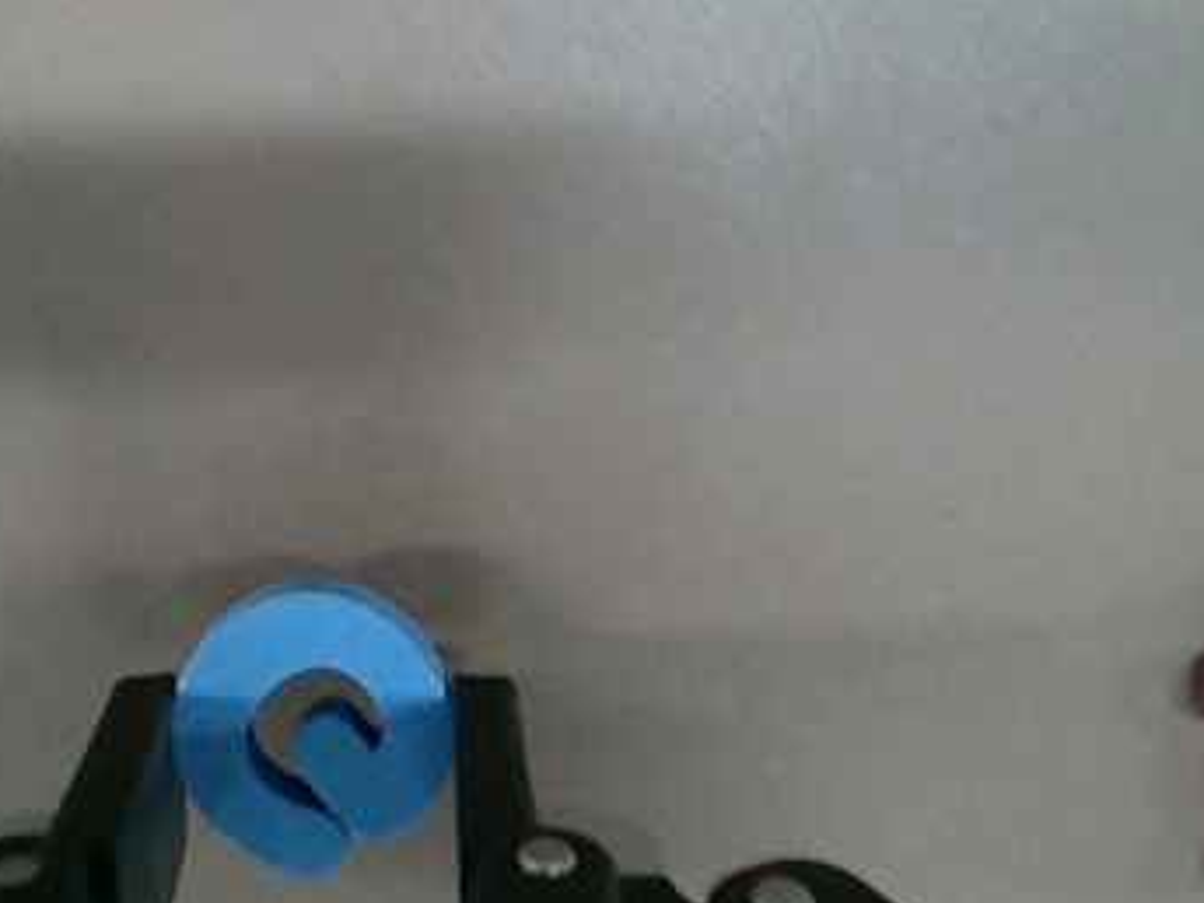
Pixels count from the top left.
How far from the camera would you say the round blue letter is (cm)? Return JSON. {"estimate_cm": 14.9}
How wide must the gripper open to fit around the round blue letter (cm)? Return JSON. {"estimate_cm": 3.1}
